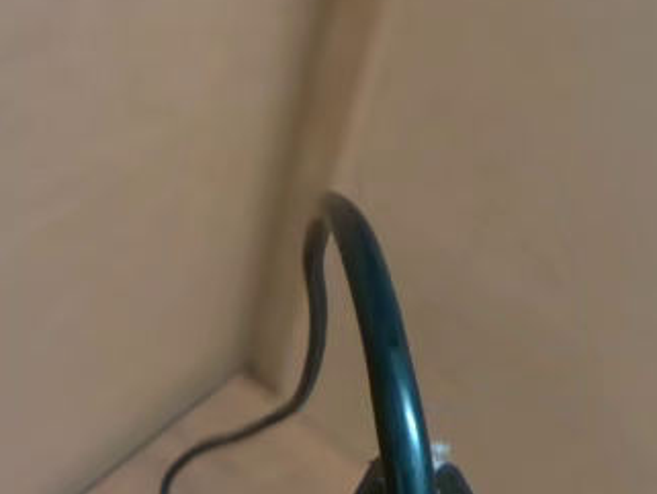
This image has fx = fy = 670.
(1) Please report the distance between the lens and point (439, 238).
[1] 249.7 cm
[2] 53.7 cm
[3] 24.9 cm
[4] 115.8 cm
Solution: 2
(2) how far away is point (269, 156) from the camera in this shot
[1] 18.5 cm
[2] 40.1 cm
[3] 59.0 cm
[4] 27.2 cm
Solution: 3
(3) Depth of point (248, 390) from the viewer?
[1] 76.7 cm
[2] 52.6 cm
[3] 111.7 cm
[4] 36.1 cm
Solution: 1
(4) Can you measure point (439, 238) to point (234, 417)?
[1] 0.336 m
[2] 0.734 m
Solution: 1
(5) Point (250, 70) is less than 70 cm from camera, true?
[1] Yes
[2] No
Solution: 1
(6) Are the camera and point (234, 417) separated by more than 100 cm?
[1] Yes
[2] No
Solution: 2
